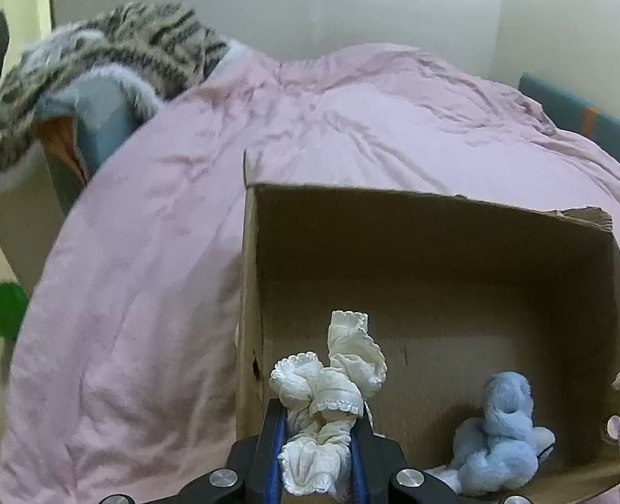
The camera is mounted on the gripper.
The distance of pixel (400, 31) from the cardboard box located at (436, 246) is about 164.2 cm.
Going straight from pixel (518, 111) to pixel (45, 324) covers 147.3 cm.
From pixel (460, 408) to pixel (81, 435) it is 29.9 cm.
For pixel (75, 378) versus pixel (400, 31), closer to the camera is pixel (75, 378).
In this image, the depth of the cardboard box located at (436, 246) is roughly 24.4 cm.
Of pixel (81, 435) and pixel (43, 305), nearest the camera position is pixel (81, 435).
